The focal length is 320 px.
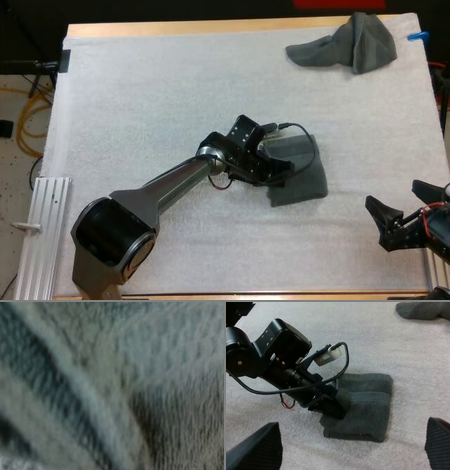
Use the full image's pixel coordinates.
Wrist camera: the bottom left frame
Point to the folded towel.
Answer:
(149, 348)

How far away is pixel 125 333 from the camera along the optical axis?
0.11 meters

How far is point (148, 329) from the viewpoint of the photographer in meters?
0.11

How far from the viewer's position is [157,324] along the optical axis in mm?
111

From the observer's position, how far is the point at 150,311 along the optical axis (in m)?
0.11

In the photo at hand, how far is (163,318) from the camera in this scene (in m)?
0.11

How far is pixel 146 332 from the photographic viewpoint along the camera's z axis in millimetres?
110

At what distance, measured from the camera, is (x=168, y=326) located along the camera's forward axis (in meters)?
0.11
